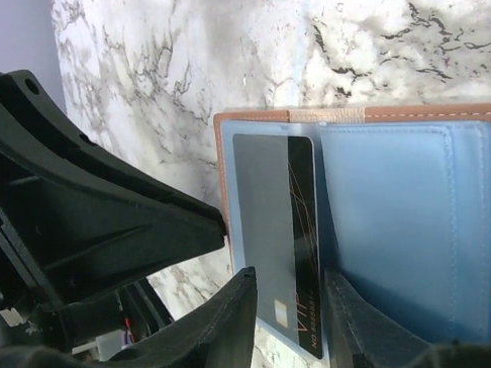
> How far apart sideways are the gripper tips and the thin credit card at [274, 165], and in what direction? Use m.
Left by 0.006 metres.
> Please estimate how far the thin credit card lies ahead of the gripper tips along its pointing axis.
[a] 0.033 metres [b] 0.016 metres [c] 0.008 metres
a
